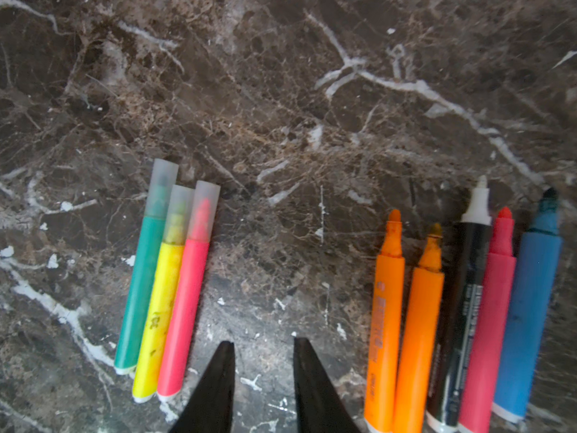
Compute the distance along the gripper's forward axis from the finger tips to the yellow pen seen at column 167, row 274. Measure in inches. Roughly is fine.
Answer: 2 in
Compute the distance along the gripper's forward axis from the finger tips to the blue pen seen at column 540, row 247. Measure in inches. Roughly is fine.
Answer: 2 in
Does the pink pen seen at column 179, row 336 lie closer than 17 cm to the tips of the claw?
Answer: yes
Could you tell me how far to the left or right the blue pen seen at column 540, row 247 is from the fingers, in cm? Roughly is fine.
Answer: right by 15 cm
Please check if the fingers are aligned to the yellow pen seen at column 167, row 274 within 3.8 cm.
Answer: no
